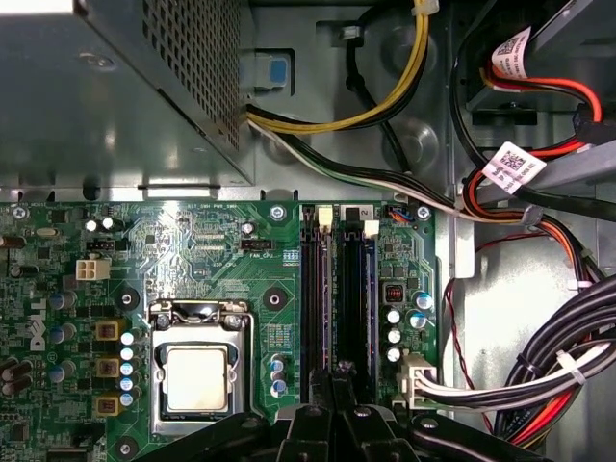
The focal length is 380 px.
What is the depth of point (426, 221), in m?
0.193
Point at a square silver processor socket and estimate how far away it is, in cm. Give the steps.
Position in the image: (195, 385)
Edges: (195, 346), (195, 412)
Apparent size = 412 − 346 = 66 px
Actual size ≈ 3.2 cm
Depth = focal length × actual size / apparent size = 380 × 3.2 / 66 = 18.4 cm
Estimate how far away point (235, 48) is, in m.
0.155
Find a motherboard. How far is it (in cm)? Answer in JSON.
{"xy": [157, 320], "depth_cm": 19.0}
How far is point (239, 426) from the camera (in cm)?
10.0
